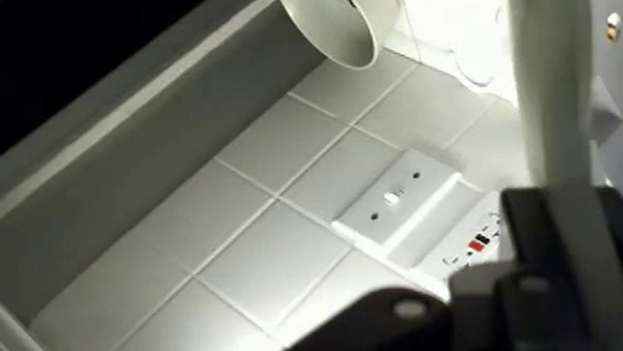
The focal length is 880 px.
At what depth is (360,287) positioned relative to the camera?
0.79m

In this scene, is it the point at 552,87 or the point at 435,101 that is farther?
the point at 435,101

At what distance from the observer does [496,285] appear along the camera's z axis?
0.412 ft

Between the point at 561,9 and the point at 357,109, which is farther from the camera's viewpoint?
the point at 357,109

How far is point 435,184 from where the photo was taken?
0.83 meters

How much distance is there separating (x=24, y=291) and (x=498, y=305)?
0.86 metres

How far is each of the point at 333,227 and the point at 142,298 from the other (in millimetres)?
192

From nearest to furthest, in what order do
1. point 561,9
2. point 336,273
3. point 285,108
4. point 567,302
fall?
point 567,302 → point 561,9 → point 336,273 → point 285,108

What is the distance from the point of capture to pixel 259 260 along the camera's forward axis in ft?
2.77

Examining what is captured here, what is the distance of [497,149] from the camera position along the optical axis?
0.84m

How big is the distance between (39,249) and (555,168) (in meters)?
0.86

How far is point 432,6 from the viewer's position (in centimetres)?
87.3

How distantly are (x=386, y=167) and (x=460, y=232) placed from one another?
0.375 ft

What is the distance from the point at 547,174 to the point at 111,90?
98.6 centimetres

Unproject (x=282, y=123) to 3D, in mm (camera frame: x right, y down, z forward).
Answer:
(-30, -57, 963)

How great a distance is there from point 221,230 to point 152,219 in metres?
0.09

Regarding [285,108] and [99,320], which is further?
[285,108]

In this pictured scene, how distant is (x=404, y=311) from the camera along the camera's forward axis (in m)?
0.12

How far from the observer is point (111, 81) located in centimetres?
111.9

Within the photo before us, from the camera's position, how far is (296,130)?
95.0 centimetres

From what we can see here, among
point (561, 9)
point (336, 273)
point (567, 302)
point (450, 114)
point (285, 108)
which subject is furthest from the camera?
point (285, 108)

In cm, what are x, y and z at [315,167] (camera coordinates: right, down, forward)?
(0.6, -0.8, 90.2)

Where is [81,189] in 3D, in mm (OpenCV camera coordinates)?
(-248, 14, 998)
